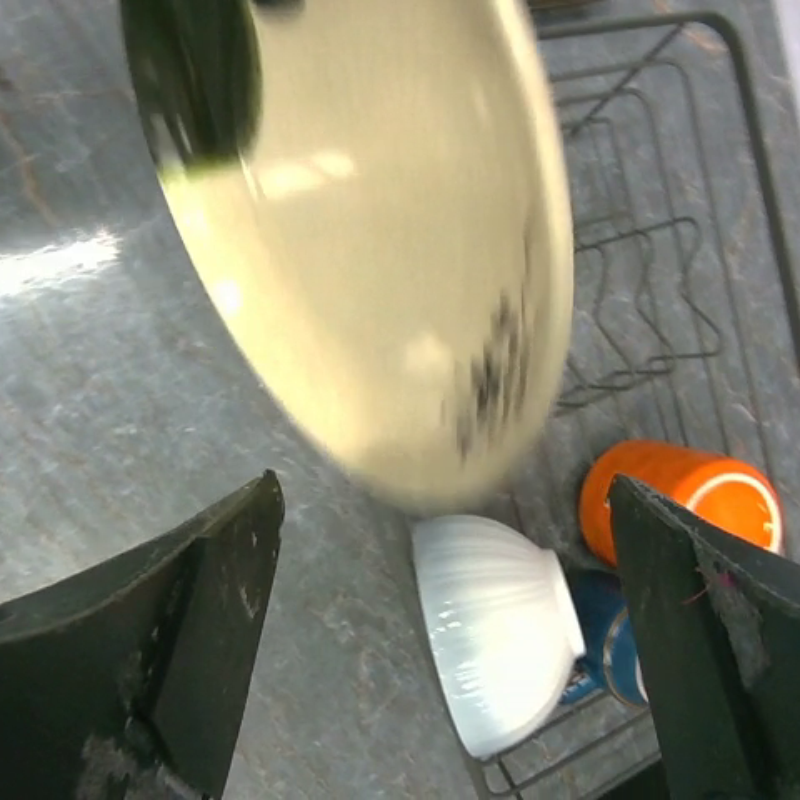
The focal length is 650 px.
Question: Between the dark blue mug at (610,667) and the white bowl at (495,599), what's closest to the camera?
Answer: the white bowl

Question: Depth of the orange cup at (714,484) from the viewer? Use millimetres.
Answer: around 346 mm

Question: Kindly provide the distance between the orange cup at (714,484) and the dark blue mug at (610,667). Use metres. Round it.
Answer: around 0.11 m

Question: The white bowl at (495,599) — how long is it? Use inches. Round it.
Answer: around 4 in

